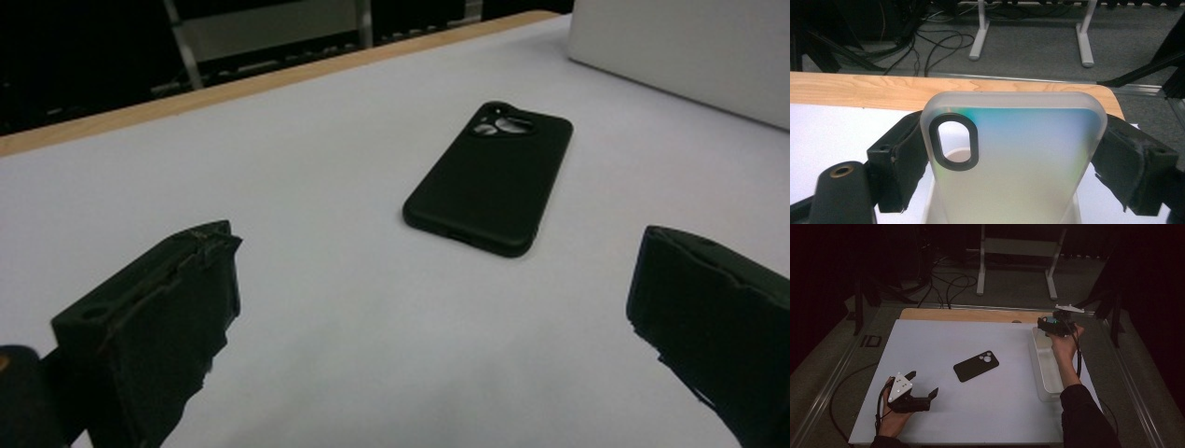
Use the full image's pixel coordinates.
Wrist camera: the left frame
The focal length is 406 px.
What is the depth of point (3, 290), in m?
0.209
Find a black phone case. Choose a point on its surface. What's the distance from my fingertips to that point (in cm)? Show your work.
Where the fingertips would meet: at (429, 251), depth: about 11.4 cm
Black phone case: at (489, 178), depth: about 26.2 cm
Ahead = object depth - fingertip depth = 26.2 - 11.4 = 14.8 cm
Right of the fingertips: about 5.1 cm
Down from the fingertips: about -3.7 cm
Total distance = sqrt(ahead^2 + right^2 + down^2) = sqrt(14.8^2 + 5.1^2 + (-3.7)^2) = 16.1 cm
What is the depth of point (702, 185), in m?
0.269
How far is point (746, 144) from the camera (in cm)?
30.7
